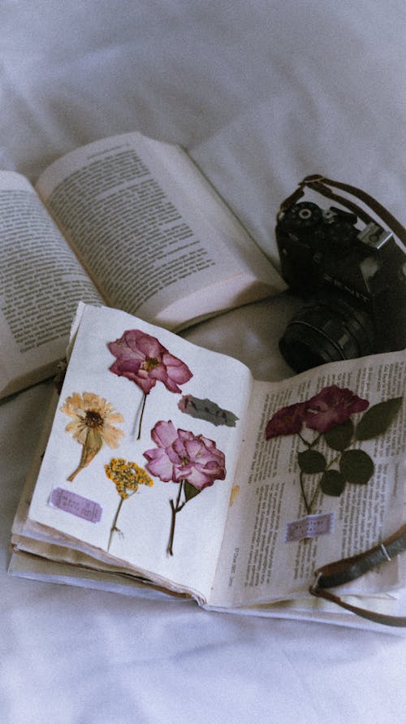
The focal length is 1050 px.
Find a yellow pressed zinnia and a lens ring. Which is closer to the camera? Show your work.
Yellow pressed zinnia: pixel (92, 425), depth ≈ 68.3 cm
Lens ring: pixel (326, 334), depth ≈ 76.0 cm
Compare the depths: 68.3 < 76.0
Answer: yellow pressed zinnia
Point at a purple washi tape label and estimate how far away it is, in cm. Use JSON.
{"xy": [75, 505], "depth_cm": 65.8}
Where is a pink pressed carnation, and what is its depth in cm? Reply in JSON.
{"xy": [147, 362], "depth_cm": 72.3}
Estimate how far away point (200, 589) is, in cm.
67.9
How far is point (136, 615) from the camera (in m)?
0.704
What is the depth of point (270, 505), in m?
0.709
